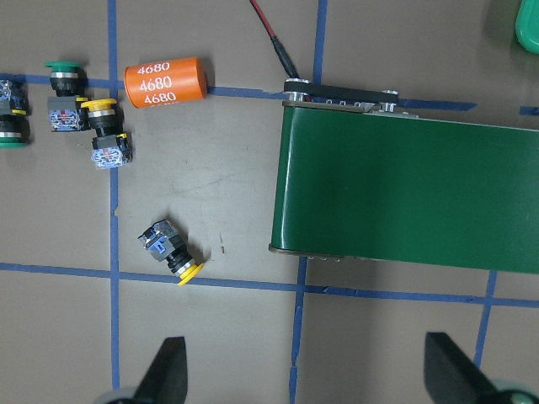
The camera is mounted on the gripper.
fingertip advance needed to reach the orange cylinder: 27.5cm
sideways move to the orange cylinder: left: 12.6cm
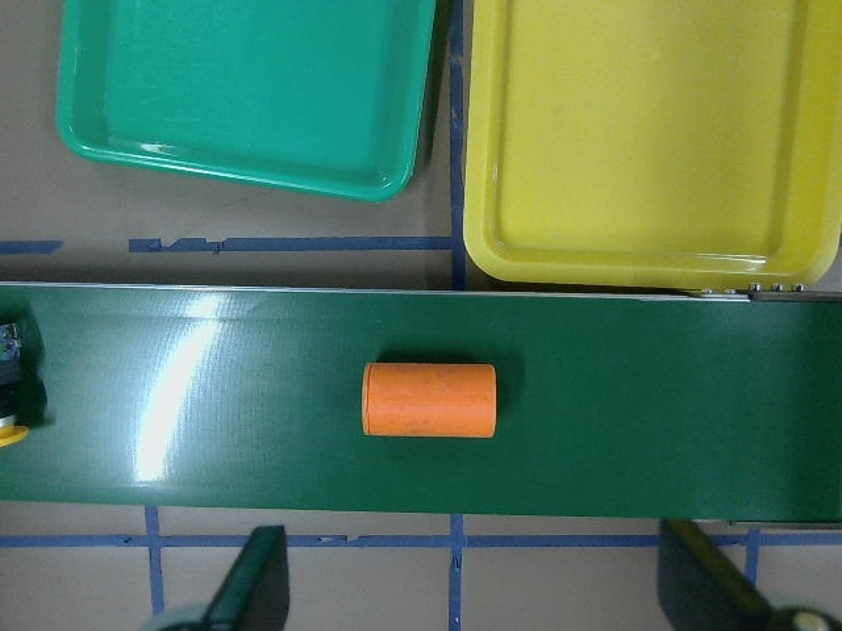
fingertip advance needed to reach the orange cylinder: 20.7cm
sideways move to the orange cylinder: left: 2.0cm
